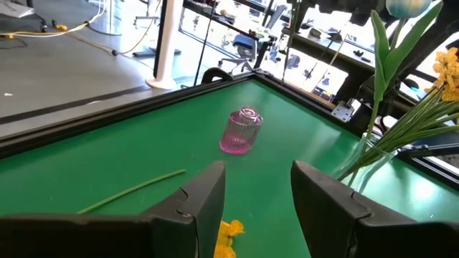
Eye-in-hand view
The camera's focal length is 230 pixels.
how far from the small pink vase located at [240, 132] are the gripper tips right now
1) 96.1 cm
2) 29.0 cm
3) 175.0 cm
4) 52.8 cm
2
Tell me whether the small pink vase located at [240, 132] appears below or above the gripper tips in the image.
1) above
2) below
1
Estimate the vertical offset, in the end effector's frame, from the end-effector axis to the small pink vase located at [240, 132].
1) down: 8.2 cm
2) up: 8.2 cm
1
